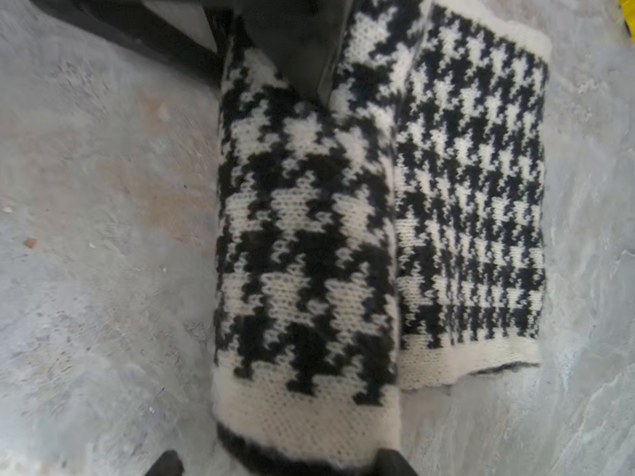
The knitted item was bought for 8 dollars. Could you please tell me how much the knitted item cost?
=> The knitted item cost 8 dollars.
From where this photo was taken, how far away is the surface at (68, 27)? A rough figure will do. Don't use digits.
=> Twelve centimetres.
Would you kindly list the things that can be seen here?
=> In view are a black and white patterned knitted item, a dark object at the top, two dark tips at the bottom edge, a bit of something yellow, and a mottled grey surface.
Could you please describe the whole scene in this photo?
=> A black and white knitted item with a houndstooth pattern and plain pale edges lies on a mottled grey surface. A dark object reaches in from the top and overlaps the knit, and two dark tips show at the bottom edge. A small bit of something yellow is visible in the top right corner.
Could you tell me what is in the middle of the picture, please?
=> It is a knitted fabric item with a black and white houndstooth pattern.
